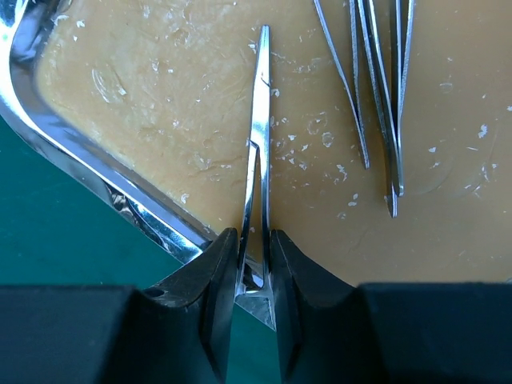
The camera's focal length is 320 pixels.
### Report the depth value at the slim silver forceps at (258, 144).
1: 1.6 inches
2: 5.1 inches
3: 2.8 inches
2

